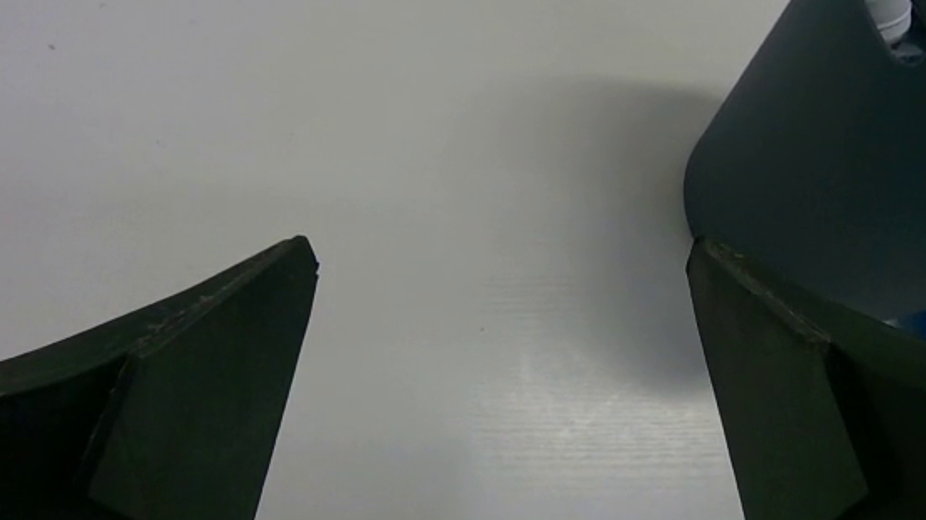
How much more forward travel do the fingers need to be level with the bin located at [891, 121]?
Answer:
7.8 cm
How far apart are the fingertips and the bottle cap located at [883, 4]?
Answer:
17.5 cm
In which lateral direction, left or right, does the bin located at [891, 121] sit relative to the gripper?
Answer:
Right
